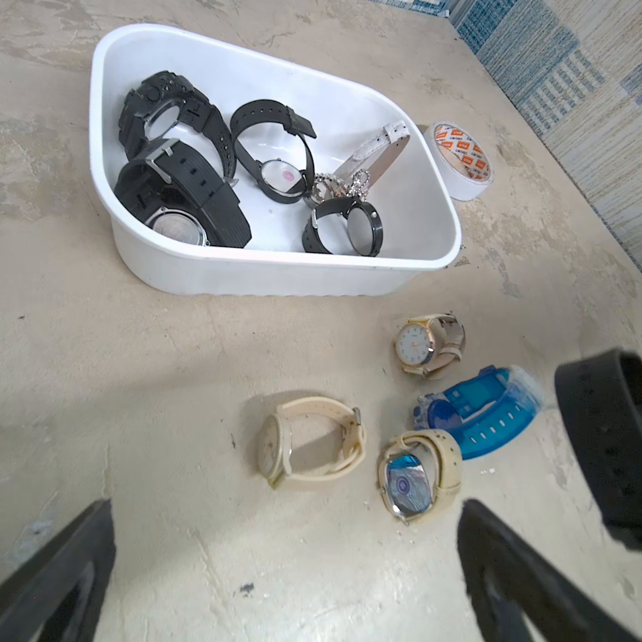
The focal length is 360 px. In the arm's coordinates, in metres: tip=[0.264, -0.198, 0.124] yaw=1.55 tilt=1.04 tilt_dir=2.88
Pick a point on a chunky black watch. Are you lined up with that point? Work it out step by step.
Chunky black watch: at (282, 181)
Spot straight below the gripper: (209, 523)
Gap right in the picture ≈ 0.033 m
Gap up in the picture ≈ 0.229 m
Picture right, in the arm's axes = (cos(yaw), sin(yaw)) = (cos(1.55), sin(1.55)) = (0.021, 1.000)
Picture up, in the arm's axes = (-sin(yaw), cos(yaw)) = (-1.000, 0.021)
Move = gap right · picture right + gap up · picture up = 0.033 · (0.021, 1.000) + 0.229 · (-1.000, 0.021) = (-0.228, 0.038) m
New position = tip + move = (0.264, -0.198) + (-0.228, 0.038) = (0.036, -0.160) m
Distance to move = √((-0.228)² + 0.038²) = 0.231 m
Lined up (within 0.02 m)? 0.231 ≥ 0.02, so no
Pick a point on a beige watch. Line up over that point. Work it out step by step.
Beige watch: at (275, 437)
Spot straight below the gripper: (209, 523)
Gap right in the picture ≈ 0.025 m
Gap up in the picture ≈ 0.037 m
Picture right, in the arm's axes = (cos(yaw), sin(yaw)) = (cos(1.55), sin(1.55)) = (0.021, 1.000)
Picture up, in the arm's axes = (-sin(yaw), cos(yaw)) = (-1.000, 0.021)
Move = gap right · picture right + gap up · picture up = 0.025 · (0.021, 1.000) + 0.037 · (-1.000, 0.021) = (-0.036, 0.026) m
New position = tip + move = (0.264, -0.198) + (-0.036, 0.026) = (0.228, -0.172) m
Distance to move = √((-0.036)² + 0.026²) = 0.044 m
Lined up before the move (within 0.02 m)? 0.044 ≥ 0.02, so no
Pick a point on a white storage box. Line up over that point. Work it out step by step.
White storage box: at (236, 74)
Spot straight below the gripper: (209, 523)
Gap right in the picture ≈ -0.020 m (measured parallel to the ground, though from here the point appears right of the landing spot)
Gap up in the picture ≈ 0.265 m
Picture right, in the arm's axes = (cos(yaw), sin(yaw)) = (cos(1.55), sin(1.55)) = (0.021, 1.000)
Picture up, in the arm's axes = (-sin(yaw), cos(yaw)) = (-1.000, 0.021)
Move = gap right · picture right + gap up · picture up = -0.020 · (0.021, 1.000) + 0.265 · (-1.000, 0.021) = (-0.265, -0.014) m
New position = tip + move = (0.264, -0.198) + (-0.265, -0.014) = (-0.001, -0.212) m
Distance to move = √((-0.265)² + (-0.014)²) = 0.265 m
Lined up before the move (within 0.02 m)? 0.265 ≥ 0.02, so no
